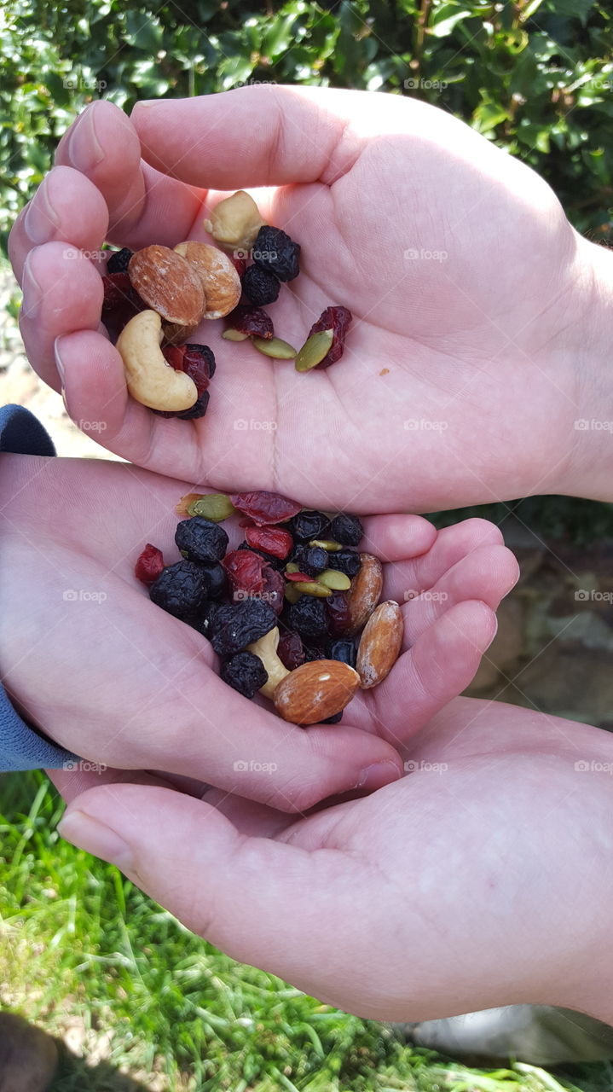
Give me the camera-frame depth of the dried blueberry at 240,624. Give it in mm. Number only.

309

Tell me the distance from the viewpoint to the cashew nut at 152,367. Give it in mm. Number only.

309

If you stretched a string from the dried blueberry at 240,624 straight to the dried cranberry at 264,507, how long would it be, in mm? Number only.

36

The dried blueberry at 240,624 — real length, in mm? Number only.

16

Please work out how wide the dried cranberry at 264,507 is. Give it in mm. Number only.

9

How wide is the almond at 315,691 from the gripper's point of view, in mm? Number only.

14

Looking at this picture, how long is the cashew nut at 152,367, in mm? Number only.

24

